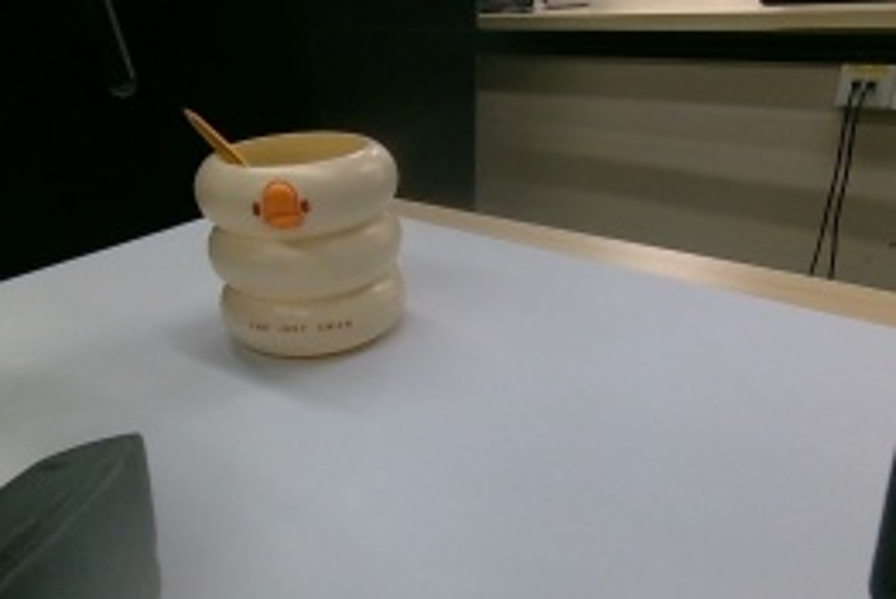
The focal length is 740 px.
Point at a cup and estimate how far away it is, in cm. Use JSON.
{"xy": [299, 251], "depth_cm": 35.5}
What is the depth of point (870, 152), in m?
1.299
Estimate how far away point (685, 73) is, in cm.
141.7
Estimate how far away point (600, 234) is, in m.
1.665
